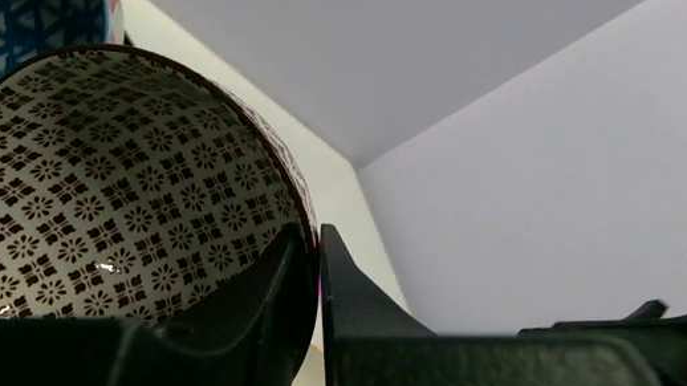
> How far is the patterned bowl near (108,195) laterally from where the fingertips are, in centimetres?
7.4 centimetres left.
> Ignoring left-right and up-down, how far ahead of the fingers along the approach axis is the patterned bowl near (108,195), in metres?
The patterned bowl near (108,195) is 0.030 metres ahead.
